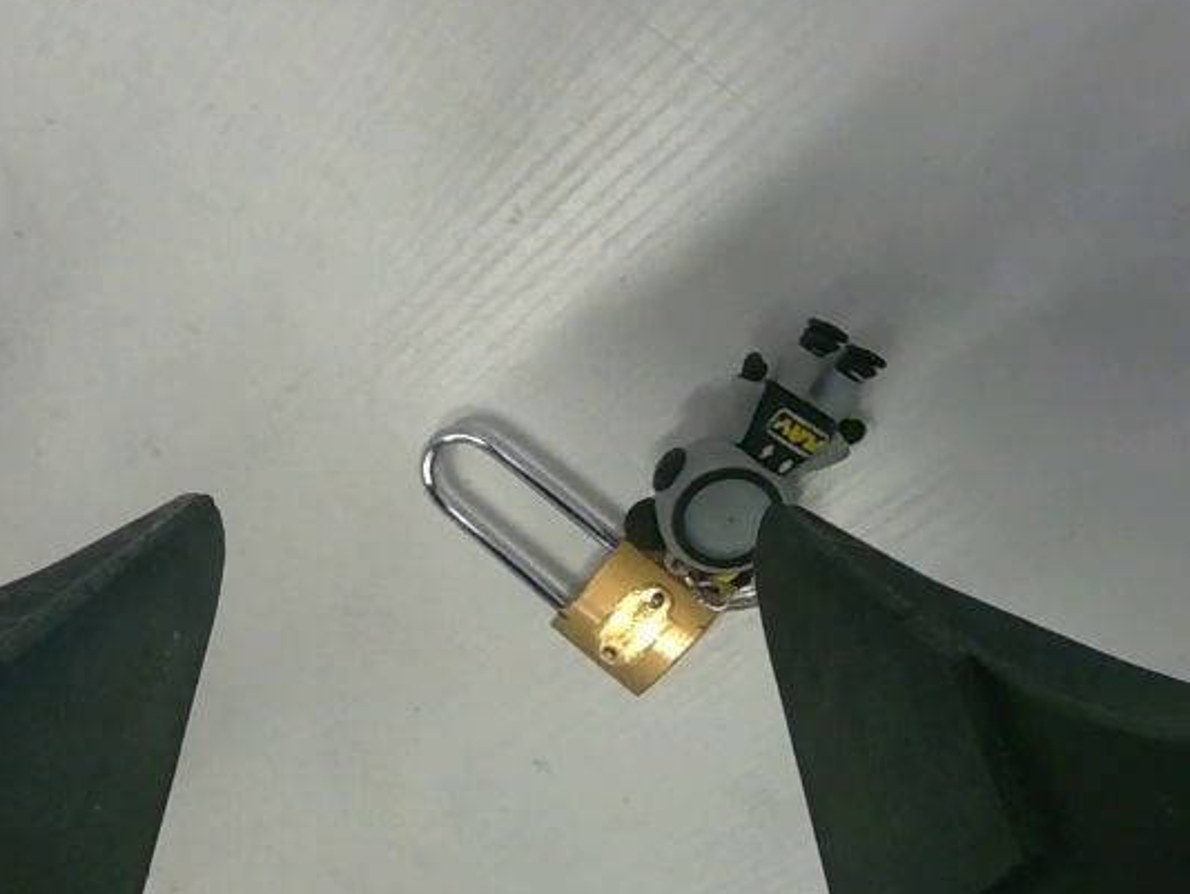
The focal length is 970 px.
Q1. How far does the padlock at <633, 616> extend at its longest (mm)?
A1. 75

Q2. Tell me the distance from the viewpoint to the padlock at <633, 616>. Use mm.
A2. 216

